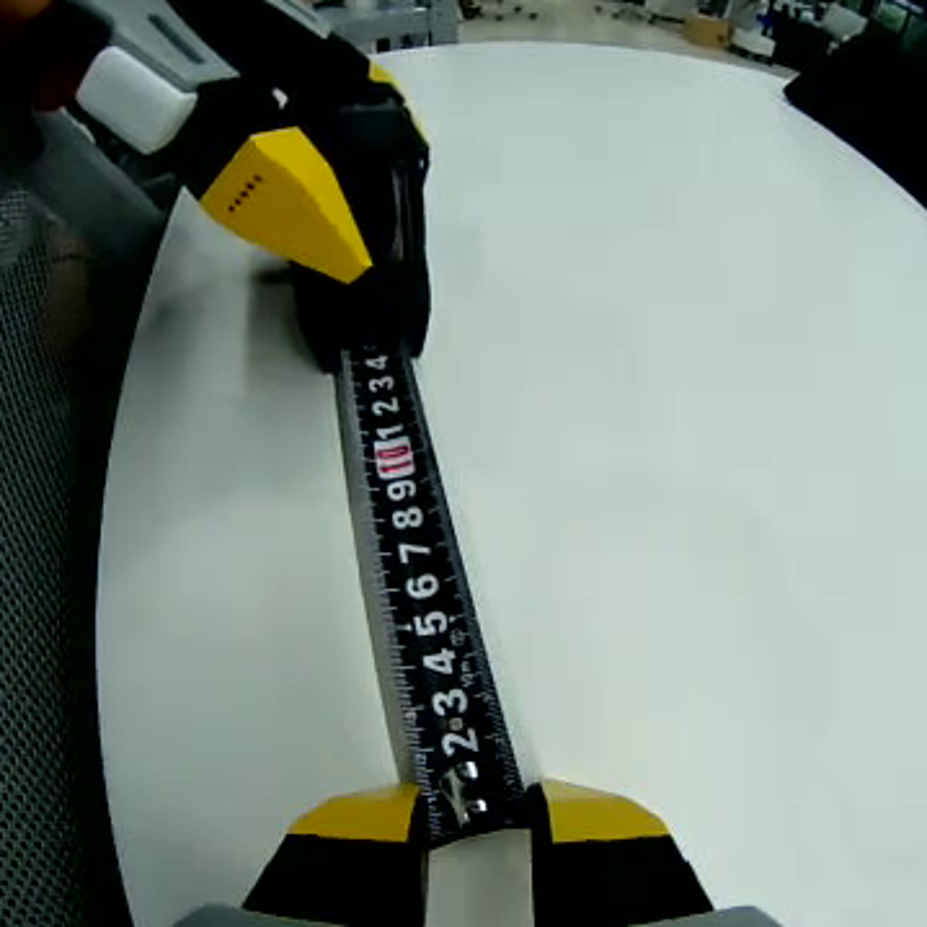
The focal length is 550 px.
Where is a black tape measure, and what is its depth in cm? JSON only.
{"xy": [427, 631], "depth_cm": 13.6}
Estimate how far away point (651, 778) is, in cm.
12.5
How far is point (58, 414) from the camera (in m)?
0.171
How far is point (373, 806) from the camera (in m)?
0.093
